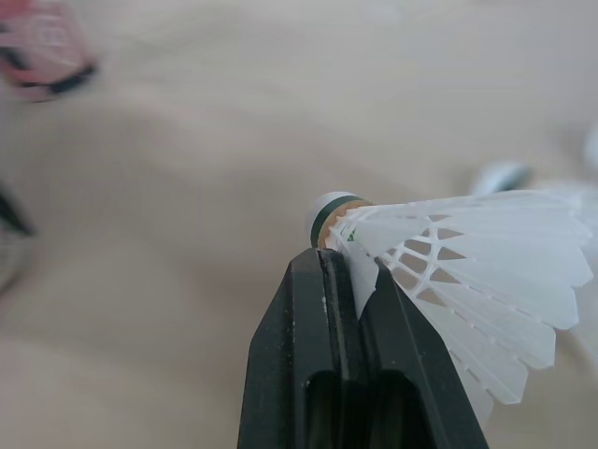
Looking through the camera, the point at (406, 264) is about 4.5 inches away.
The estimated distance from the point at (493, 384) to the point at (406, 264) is 1.6 inches.
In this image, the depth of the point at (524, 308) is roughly 4.1 inches.
